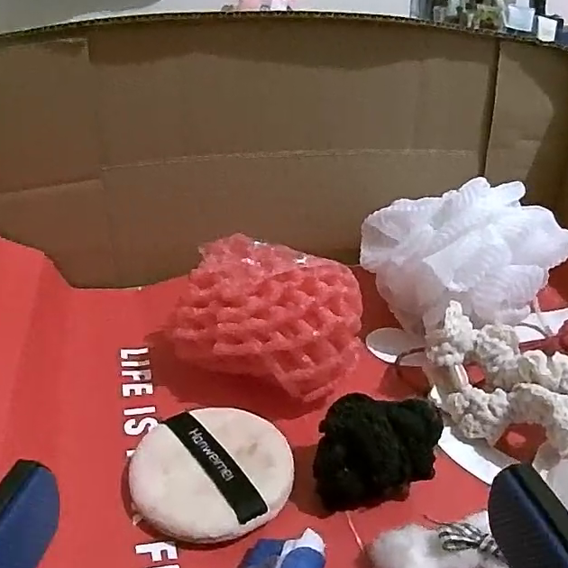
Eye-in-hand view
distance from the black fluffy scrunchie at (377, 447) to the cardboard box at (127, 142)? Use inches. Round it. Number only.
7
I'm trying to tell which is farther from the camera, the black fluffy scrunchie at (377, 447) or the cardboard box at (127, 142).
cardboard box
